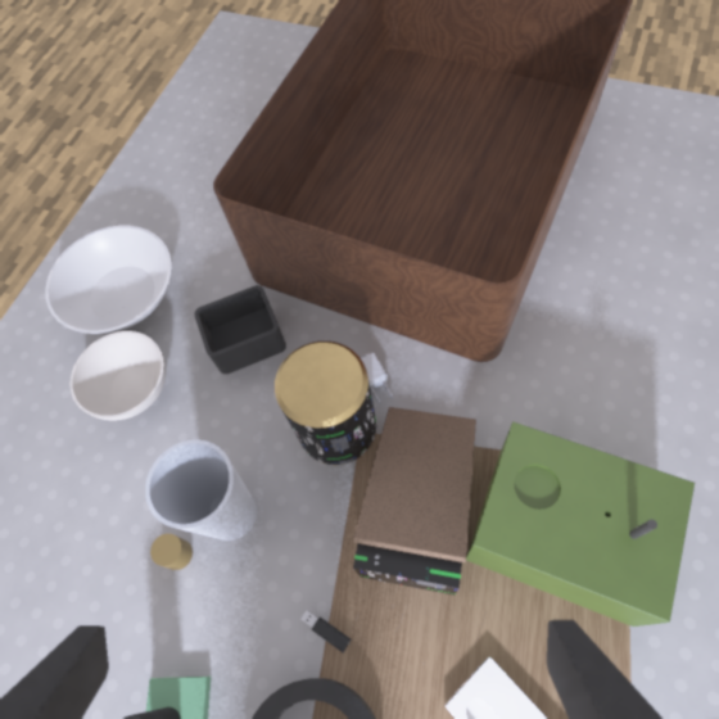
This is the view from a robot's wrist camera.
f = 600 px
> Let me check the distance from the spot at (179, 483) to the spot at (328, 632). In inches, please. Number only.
6.6
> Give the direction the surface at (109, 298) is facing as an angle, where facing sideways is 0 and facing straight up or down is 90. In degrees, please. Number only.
90
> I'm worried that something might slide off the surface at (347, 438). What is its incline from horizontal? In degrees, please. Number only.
90
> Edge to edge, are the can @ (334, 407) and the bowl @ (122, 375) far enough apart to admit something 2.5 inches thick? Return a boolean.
True
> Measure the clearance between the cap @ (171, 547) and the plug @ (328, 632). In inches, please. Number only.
4.4
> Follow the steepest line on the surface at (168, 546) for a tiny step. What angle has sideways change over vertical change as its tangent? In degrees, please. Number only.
90
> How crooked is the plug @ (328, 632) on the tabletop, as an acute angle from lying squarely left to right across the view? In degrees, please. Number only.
33
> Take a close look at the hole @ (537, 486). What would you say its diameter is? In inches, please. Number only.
1.3
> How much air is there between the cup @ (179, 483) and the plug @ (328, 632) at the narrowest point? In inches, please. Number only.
3.3
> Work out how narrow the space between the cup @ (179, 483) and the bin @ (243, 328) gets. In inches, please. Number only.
4.4
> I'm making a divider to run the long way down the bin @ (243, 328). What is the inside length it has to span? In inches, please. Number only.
2.5
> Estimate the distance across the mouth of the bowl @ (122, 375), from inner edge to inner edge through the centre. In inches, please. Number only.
3.4
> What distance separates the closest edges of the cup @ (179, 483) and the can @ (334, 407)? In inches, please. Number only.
2.1
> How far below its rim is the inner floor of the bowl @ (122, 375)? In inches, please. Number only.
1.3
